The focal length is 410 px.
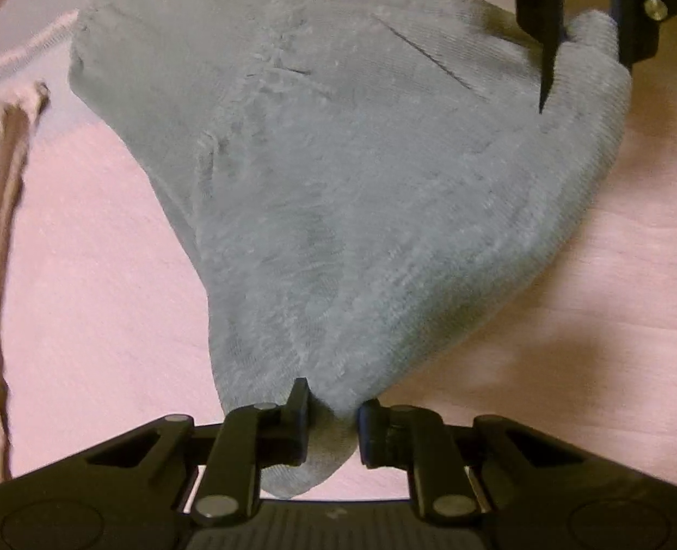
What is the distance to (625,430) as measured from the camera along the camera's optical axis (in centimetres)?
19.4

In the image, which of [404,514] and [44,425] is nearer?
[404,514]

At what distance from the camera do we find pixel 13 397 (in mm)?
412

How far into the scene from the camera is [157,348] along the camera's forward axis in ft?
1.033

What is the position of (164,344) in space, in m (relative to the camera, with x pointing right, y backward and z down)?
(-0.145, -0.312, 0.056)

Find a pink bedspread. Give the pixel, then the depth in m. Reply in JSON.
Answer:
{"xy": [103, 328], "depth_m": 0.341}

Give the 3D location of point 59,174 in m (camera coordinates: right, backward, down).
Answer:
(-0.360, -0.421, -0.138)

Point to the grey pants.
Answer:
(358, 209)

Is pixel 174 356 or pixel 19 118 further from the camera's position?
pixel 19 118

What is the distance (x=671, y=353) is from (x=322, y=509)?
0.252 m

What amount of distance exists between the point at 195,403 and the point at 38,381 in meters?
0.271

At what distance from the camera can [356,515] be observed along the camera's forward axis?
59 millimetres

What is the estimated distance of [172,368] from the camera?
1.002 ft

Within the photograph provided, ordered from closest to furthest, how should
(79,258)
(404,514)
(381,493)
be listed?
(404,514), (381,493), (79,258)

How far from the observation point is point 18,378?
0.407m

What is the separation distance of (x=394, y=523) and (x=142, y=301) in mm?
326

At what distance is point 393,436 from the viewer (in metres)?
0.097

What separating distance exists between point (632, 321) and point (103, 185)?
1.587 feet

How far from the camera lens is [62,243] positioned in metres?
0.390
